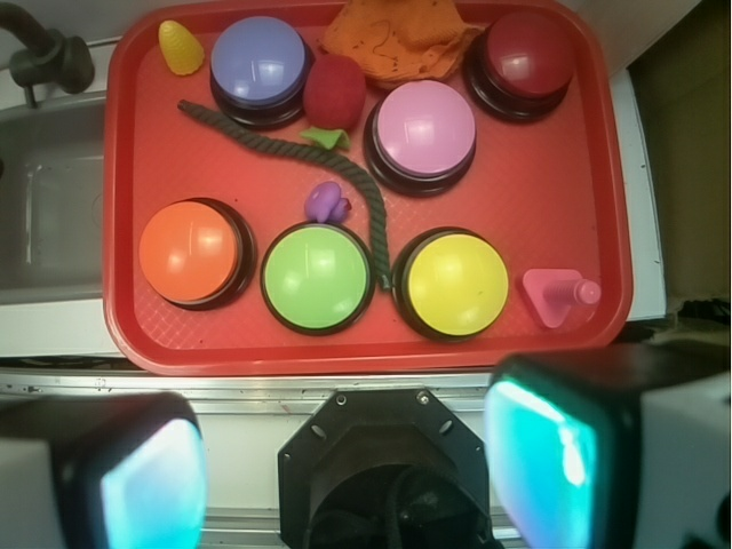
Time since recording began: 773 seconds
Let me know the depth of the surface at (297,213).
That's 29.3 cm.
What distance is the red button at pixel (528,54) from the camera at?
Depth: 26.6 cm.
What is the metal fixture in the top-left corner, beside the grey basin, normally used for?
Running water into a sink
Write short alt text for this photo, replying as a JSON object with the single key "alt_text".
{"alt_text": "Overhead view of colourful round push buttons, a rope and small toys on a tray, with a robot gripper at the bottom"}
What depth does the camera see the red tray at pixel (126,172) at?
29.2 cm or so.
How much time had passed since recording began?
773 seconds had passed since recording began.
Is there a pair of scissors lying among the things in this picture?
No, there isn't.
